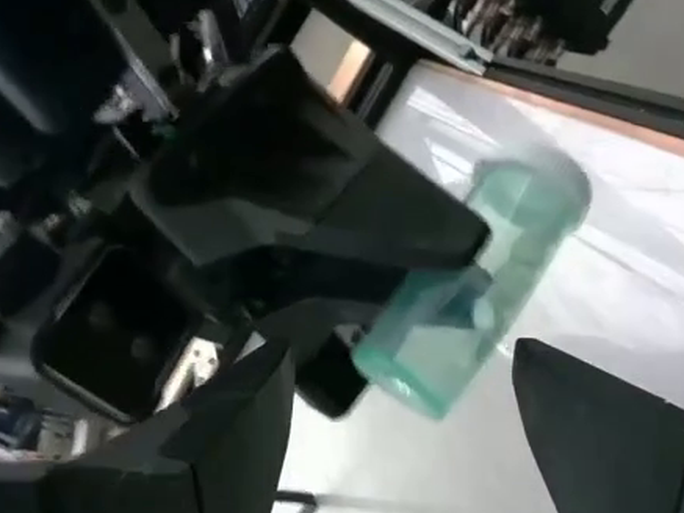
depth of the spot at pixel [475, 244]
Answer in cm. Spell it out.
ten centimetres

how far away is the spot at pixel [424, 495] from the camera in this shot
Answer in cm. Spell it out.
thirty centimetres

camera to the spot at pixel [384, 229] distance pls
Answer in cm. Spell it out.
eleven centimetres

Estimate depth: the spot at pixel [459, 38]. Answer in cm. Spell it out.
forty-one centimetres

